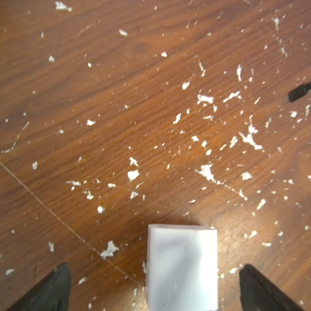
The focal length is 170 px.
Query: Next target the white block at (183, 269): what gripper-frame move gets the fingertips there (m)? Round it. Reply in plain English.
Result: Reaching the white block at (183, 269) means the fingers travel 0.02 meters to the right, 0.02 meters down and 0.01 meters forward.
